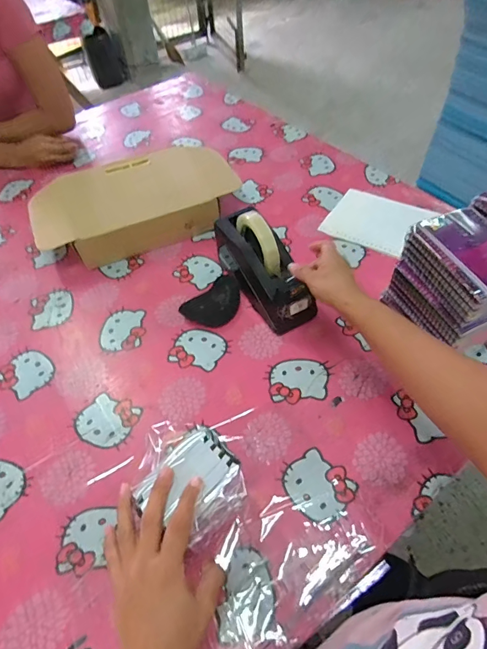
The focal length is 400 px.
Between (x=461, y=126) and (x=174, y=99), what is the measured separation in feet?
3.130

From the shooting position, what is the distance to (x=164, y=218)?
2.424ft

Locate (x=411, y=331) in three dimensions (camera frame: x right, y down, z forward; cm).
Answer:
(17.7, 0.7, 41.6)

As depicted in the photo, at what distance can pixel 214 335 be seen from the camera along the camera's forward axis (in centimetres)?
62.3

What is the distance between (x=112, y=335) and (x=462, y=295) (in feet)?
1.626

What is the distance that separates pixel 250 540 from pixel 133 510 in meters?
0.160

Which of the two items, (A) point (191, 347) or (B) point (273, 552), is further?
(A) point (191, 347)

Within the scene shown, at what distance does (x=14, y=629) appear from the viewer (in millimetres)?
415

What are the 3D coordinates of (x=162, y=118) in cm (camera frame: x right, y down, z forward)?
(-21.7, -55.0, 105.8)

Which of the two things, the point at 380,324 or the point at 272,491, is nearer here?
the point at 380,324

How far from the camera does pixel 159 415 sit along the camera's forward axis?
0.547m

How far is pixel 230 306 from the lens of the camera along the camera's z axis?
639 mm

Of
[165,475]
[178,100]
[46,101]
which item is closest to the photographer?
[165,475]

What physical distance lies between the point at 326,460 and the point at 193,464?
201mm

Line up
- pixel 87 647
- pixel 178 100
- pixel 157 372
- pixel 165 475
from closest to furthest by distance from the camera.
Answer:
pixel 165 475
pixel 87 647
pixel 157 372
pixel 178 100

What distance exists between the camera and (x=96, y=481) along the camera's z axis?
0.500 meters

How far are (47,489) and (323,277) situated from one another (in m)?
0.437

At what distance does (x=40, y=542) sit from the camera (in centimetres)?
46.2

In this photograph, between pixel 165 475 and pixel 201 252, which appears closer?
pixel 165 475

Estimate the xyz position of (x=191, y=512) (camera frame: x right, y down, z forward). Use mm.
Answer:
(-45, 161, 341)

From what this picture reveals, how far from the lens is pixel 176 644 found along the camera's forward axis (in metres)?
0.300

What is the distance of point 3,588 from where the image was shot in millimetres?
438

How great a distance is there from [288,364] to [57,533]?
0.363m
